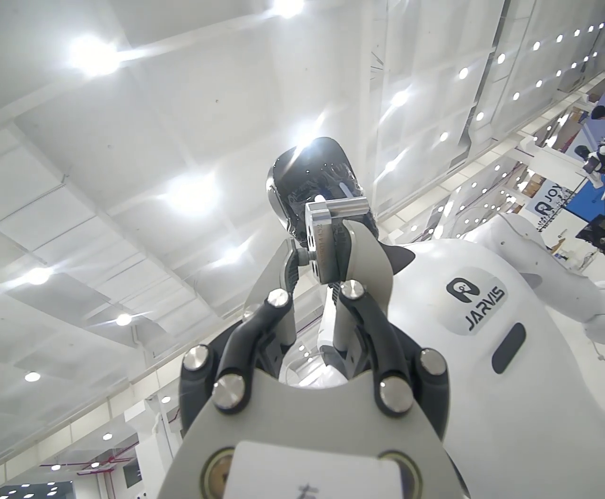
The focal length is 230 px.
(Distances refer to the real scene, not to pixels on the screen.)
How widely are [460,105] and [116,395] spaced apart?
8427mm

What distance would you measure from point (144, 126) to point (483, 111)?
6.153 metres

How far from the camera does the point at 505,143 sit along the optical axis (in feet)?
16.986

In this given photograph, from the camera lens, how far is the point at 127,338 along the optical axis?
3.675 m

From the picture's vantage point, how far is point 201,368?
6.7 centimetres

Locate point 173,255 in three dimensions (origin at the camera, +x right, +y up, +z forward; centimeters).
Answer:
(-211.5, -24.0, 345.8)

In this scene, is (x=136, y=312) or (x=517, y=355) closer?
(x=517, y=355)

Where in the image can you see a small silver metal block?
(331, 213)

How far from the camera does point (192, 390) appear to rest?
63 mm

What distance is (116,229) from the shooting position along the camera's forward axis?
2.754 metres

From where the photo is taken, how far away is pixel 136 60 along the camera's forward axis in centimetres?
201.4

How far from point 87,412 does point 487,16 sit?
379.35 inches

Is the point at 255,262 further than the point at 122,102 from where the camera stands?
Yes

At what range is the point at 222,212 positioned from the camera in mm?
3407

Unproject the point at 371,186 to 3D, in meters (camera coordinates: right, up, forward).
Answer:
(1.281, 1.082, 4.569)

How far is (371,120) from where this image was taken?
364.4cm

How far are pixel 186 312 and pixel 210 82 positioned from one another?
143.46 inches

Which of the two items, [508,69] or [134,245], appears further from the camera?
[508,69]
